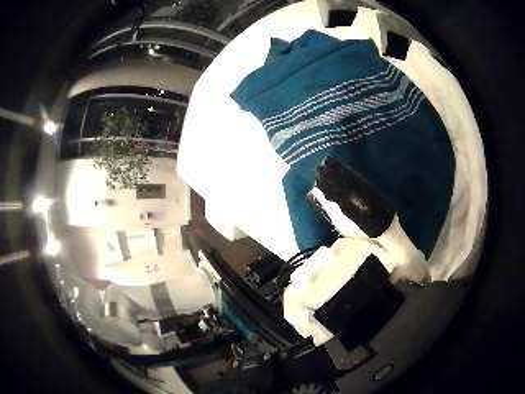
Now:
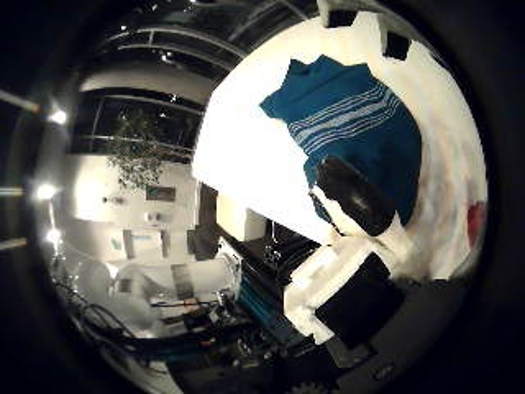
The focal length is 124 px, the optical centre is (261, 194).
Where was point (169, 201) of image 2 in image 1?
[160, 198]
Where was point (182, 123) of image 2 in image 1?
[170, 117]
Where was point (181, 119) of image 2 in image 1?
[169, 112]
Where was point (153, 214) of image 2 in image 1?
[145, 213]
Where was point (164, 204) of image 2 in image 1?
[155, 202]
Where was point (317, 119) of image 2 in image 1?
[300, 113]
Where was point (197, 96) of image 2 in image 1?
[184, 87]
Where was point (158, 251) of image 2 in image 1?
[153, 250]
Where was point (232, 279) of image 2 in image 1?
[213, 296]
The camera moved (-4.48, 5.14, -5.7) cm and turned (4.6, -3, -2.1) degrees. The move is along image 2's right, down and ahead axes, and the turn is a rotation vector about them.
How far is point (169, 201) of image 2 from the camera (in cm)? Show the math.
Same point in image 1: (160, 198)
Lens distortion: too large to triangulate
Depth by eye ≈ 255.4 cm
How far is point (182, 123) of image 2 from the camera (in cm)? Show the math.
Same point in image 1: (170, 117)
Lens distortion: too large to triangulate
Depth by eye ≈ 369.2 cm
